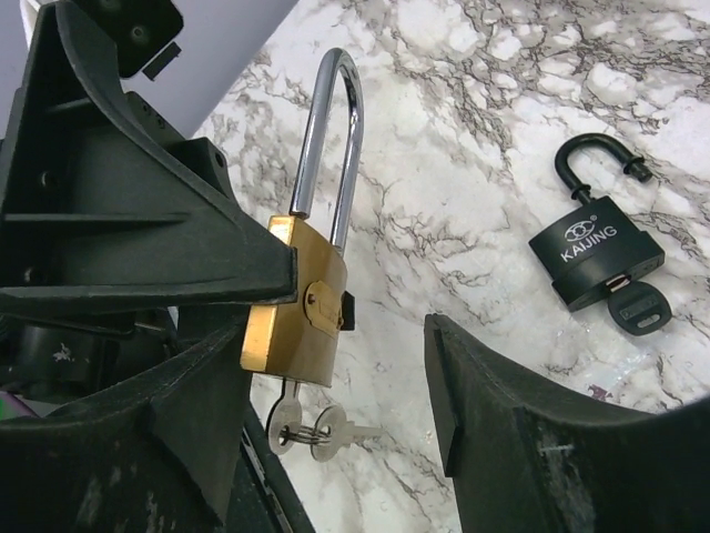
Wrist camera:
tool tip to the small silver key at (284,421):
0.035 meters
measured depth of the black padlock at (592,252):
0.241 meters
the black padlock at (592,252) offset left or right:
right 0.137 meters
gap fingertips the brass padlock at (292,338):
0.030 meters
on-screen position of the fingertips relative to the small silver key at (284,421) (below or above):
above
